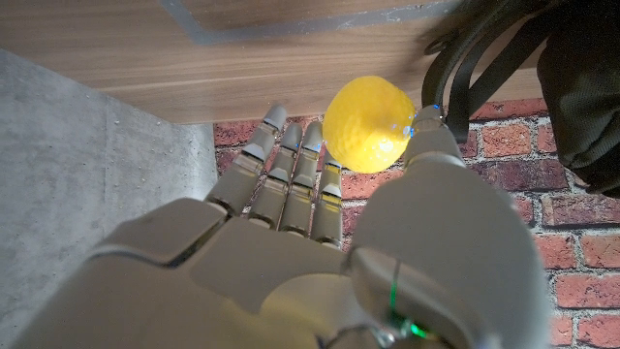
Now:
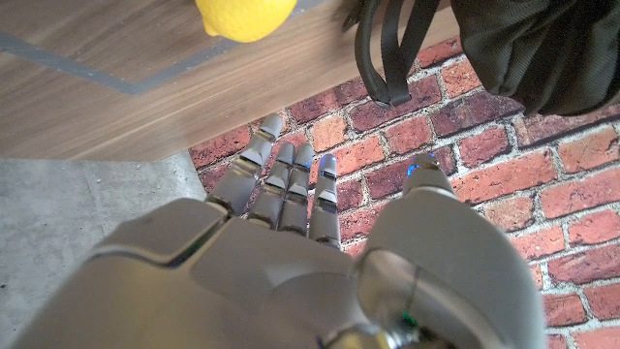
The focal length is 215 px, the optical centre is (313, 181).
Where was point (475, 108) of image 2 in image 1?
[507, 174]
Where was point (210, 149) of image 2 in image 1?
[236, 131]
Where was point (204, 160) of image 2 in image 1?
[227, 140]
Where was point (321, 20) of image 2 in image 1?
[407, 37]
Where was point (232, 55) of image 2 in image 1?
[310, 40]
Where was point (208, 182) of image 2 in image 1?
[223, 163]
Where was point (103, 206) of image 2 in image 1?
[113, 149]
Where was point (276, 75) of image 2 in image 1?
[336, 77]
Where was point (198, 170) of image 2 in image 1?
[217, 147]
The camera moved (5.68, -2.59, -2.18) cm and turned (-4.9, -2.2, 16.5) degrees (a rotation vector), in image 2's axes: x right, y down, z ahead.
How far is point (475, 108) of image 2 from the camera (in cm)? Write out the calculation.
Same point in image 1: (507, 174)
Lens distortion: small
Without the rotation = (507, 174) rotated by (4.9, 2.2, -16.5) degrees = (513, 96)
Parallax in x = 513 − 475 = 38 px
Pixels from centre = 513 − 313 = 200 px
Depth = (focal length × move right − pixels from centre × move ahead) / parallax = (215 × 5.68 − 200 × (-2.18)) / 38 = (1221.2 − (-436)) / 38 = 1657.2 / 38 = 43.6 cm
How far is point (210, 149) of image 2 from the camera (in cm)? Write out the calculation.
Same point in image 1: (236, 131)
Lens distortion: small
Without the rotation = (236, 131) rotated by (4.9, 2.2, -16.5) degrees = (230, 135)
Parallax in x = 230 − 210 = 20 px
Pixels from centre = 230 − 313 = -83 px
Depth = (focal length × move right − pixels from centre × move ahead) / parallax = (215 × 5.68 − (-83) × (-2.18)) / 20 = (1221.2 − 180.94) / 20 = 1040.26 / 20 = 52.0 cm
